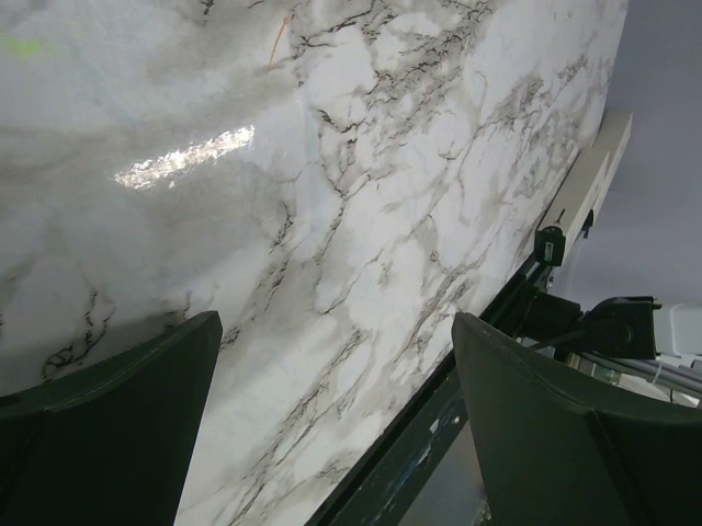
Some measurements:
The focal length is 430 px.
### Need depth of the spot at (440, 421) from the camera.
The spot at (440, 421) sits about 43.6cm away.

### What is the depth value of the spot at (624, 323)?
Close to 46.6cm.

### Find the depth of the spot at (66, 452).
Its depth is about 7.1cm.

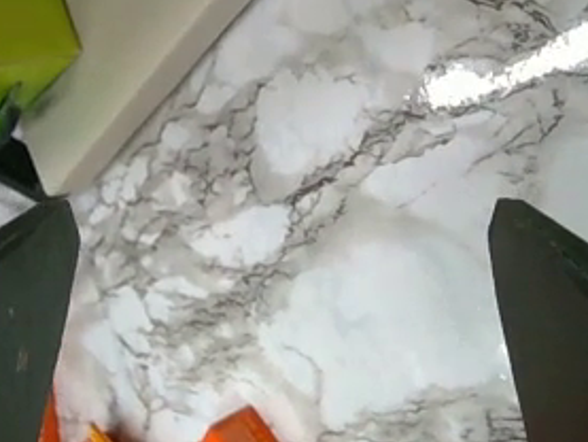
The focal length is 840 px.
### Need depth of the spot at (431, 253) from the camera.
The spot at (431, 253) sits about 31.2cm away.

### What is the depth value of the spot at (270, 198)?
Close to 37.0cm.

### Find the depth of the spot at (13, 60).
Its depth is about 38.0cm.

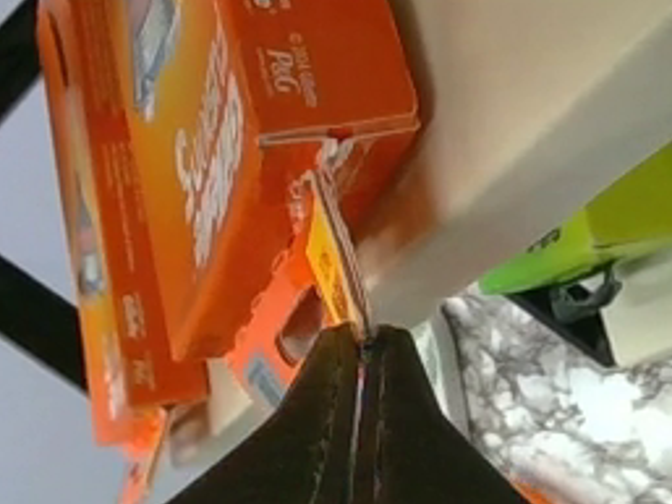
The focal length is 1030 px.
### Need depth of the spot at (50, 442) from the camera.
The spot at (50, 442) sits about 91.2cm away.

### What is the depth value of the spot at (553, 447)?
Close to 58.7cm.

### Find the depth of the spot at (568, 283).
Its depth is about 43.8cm.

